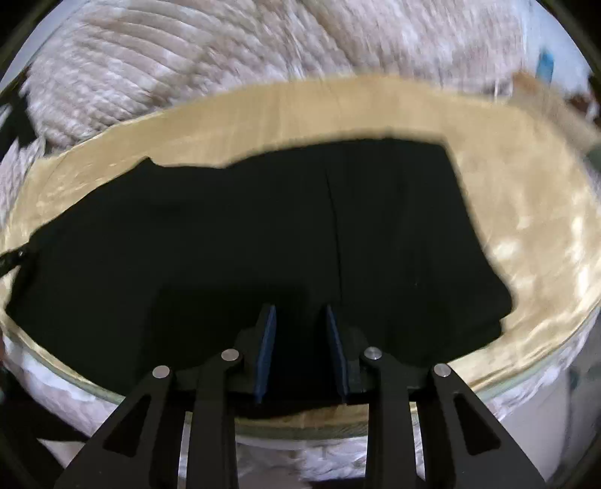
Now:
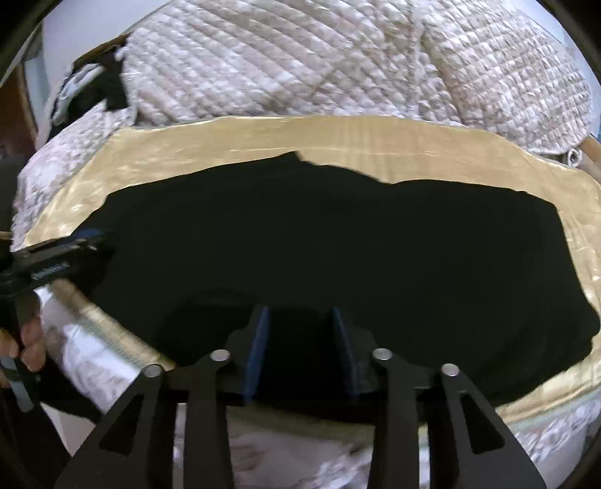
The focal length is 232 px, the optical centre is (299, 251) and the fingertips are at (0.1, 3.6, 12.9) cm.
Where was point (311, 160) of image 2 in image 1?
[160, 163]
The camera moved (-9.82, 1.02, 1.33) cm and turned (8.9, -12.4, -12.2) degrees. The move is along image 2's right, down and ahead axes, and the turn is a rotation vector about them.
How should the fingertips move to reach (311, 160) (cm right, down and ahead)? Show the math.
Match in image 1: (160, 163)
Lens distortion: too large to triangulate
Estimated depth ≈ 26.3 cm
Right of the camera ≈ 1.5 cm
Down from the camera ≈ -10.9 cm
Offset = (right, down, depth) - fingertips = (1.5, -10.9, 26.3) - (0.1, 3.6, 12.9) = (1.4, -14.5, 13.4) cm
Between the fingers? no
